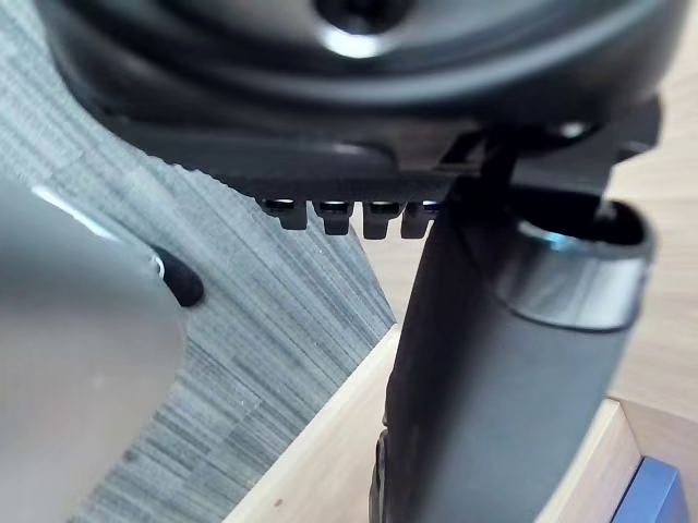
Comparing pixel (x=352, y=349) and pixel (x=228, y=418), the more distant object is pixel (x=352, y=349).
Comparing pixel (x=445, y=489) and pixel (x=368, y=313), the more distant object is pixel (x=368, y=313).
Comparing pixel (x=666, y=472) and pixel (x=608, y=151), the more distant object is pixel (x=666, y=472).
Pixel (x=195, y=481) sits 58 centimeters from the camera.
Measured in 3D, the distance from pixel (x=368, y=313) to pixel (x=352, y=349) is 9 centimeters.
